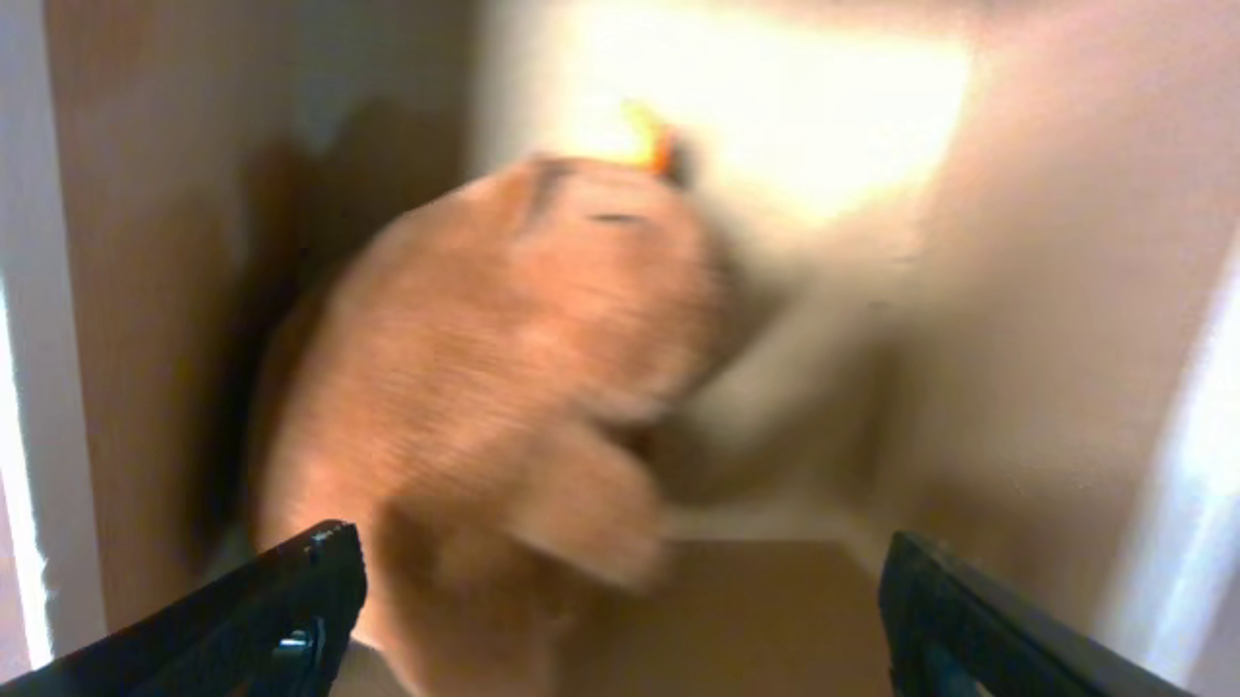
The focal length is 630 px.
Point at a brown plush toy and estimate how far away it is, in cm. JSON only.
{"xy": [506, 337], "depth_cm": 11.4}
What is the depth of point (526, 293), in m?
0.116
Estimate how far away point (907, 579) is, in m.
0.085
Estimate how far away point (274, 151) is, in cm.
14.8
